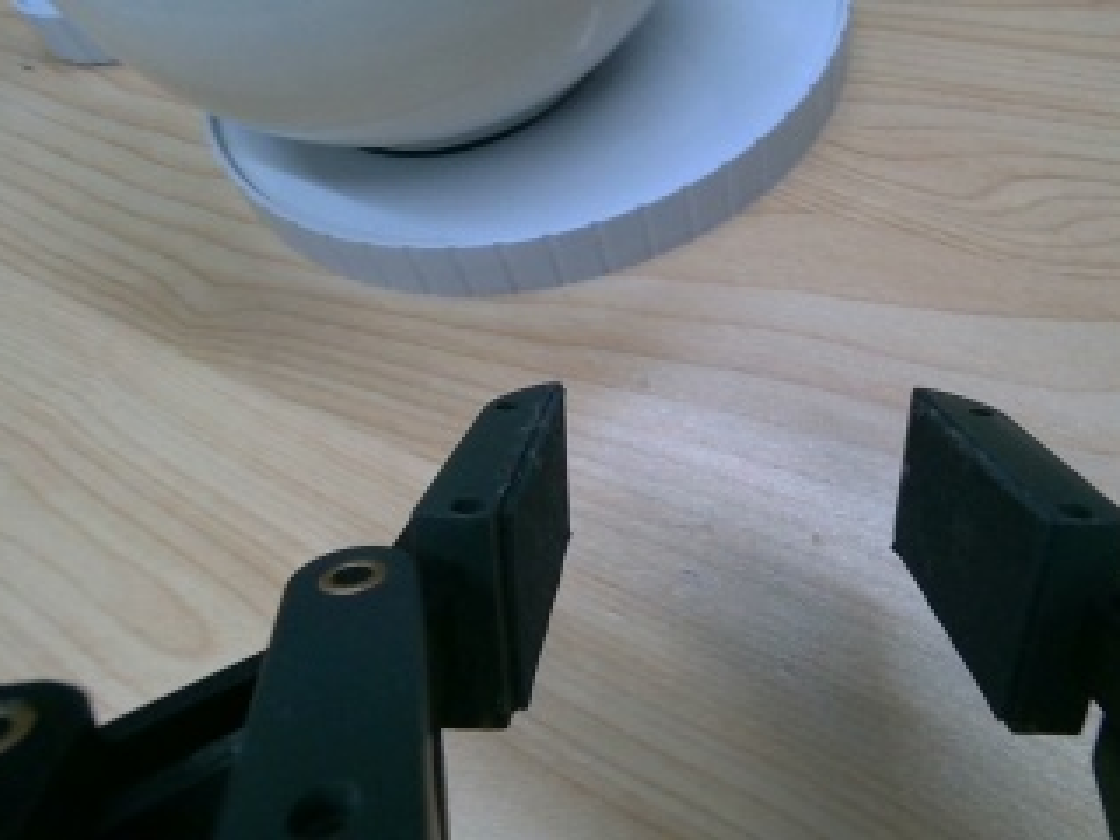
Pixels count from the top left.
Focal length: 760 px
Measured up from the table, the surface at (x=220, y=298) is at 0 millimetres.
